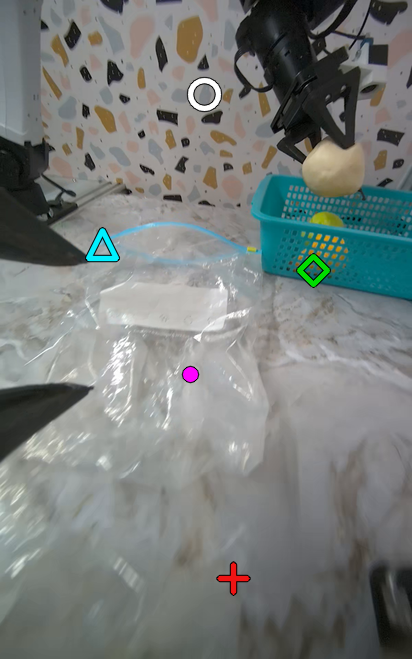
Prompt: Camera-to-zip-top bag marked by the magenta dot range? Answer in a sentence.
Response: The zip-top bag marked by the magenta dot has a depth from the camera of 25.8 cm.

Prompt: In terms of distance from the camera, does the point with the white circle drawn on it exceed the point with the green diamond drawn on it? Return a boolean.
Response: True

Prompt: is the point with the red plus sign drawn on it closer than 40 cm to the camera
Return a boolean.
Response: True

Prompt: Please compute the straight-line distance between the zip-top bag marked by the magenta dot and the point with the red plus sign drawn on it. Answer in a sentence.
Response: The segment joining the zip-top bag marked by the magenta dot and the point with the red plus sign drawn on it has a length of 15.8 cm.

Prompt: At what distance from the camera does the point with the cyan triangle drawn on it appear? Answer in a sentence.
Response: The distance between the lens and the point with the cyan triangle drawn on it is 44.3 cm.

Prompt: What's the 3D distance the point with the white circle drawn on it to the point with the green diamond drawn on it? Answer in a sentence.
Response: Going straight from the point with the white circle drawn on it to the point with the green diamond drawn on it covers 51.7 cm.

